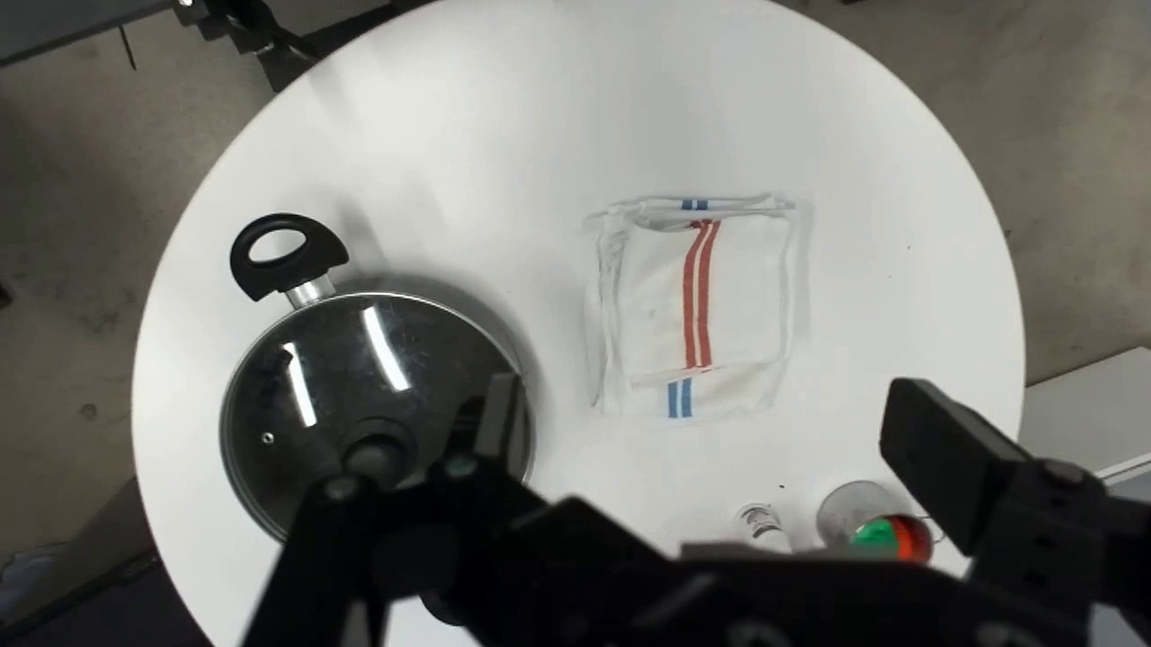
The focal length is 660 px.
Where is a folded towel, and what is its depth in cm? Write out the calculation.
Position in the image: (737, 296)
Edges: (693, 198), (693, 420)
Size in the image = 420 - 198 = 222 px
Actual size: about 21.1 cm
Depth = focal length * actual size / size in the image = 660 * 21.1 / 222 = 62.7 cm
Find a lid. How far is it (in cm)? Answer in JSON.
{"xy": [342, 386], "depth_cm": 52.3}
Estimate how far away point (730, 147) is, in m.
0.60
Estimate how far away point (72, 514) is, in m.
1.39
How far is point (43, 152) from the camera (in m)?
1.18
